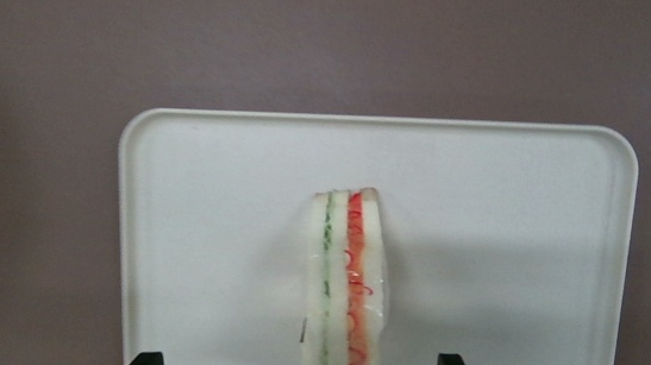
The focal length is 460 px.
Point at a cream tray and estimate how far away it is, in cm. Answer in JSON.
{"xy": [526, 218], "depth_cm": 34.5}
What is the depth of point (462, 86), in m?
0.335
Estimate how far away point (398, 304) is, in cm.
35.7
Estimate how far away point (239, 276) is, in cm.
36.0
